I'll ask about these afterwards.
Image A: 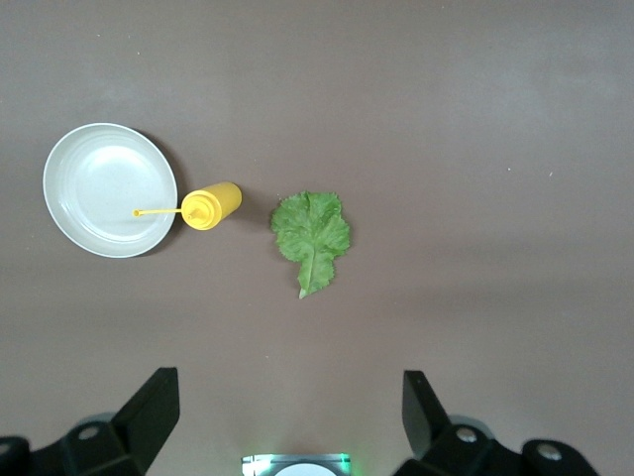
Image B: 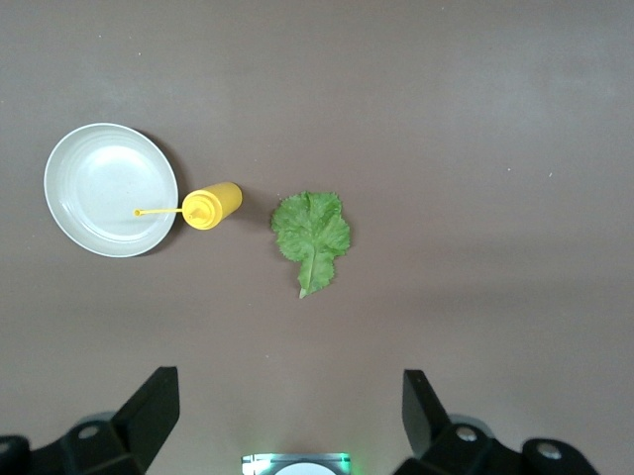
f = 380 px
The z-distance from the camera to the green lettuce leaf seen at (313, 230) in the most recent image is 58.2 centimetres.
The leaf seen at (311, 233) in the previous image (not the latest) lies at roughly 58.2 centimetres from the camera.
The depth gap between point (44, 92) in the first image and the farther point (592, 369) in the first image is 9.7 centimetres.
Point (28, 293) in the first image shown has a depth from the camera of 62.2 centimetres.
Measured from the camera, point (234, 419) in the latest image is 67.5 centimetres away.
